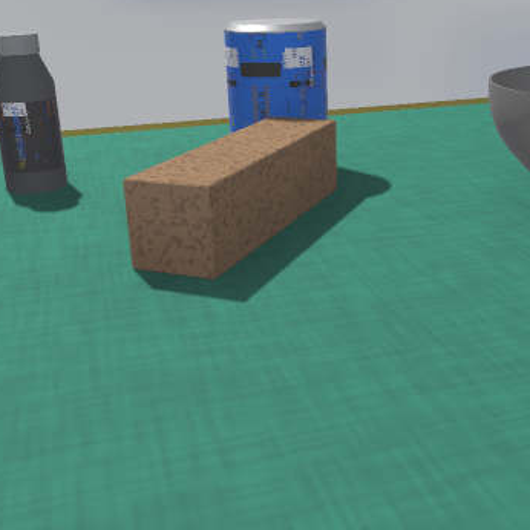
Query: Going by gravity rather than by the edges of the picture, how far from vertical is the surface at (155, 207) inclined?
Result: 0 deg
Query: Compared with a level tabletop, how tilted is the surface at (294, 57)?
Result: 90 deg
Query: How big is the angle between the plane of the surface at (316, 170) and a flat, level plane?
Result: 90 deg
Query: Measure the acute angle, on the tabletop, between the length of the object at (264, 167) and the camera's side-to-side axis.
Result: 65 deg
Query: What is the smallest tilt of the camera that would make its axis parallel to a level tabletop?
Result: 21 deg
